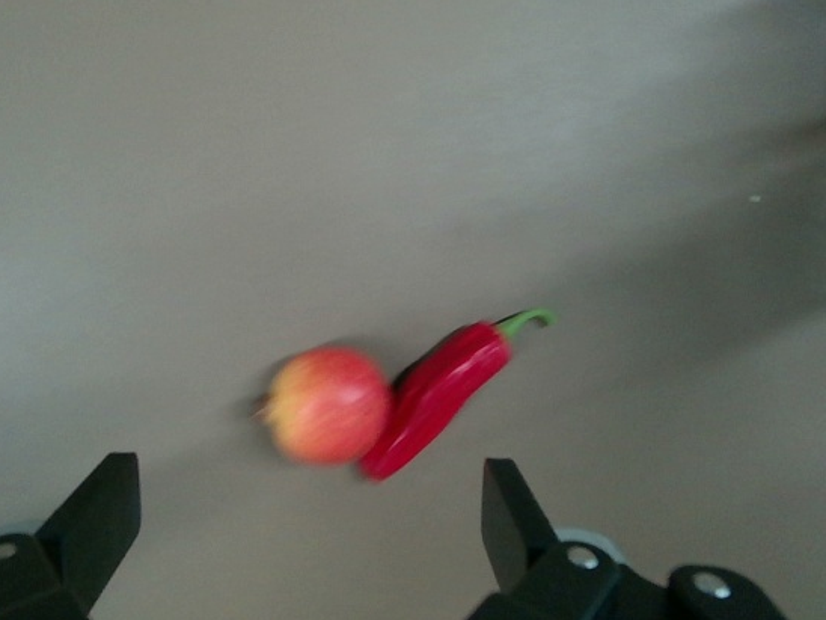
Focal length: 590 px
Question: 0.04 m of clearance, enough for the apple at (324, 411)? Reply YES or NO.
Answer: NO

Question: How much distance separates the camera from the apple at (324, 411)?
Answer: 35.5 cm

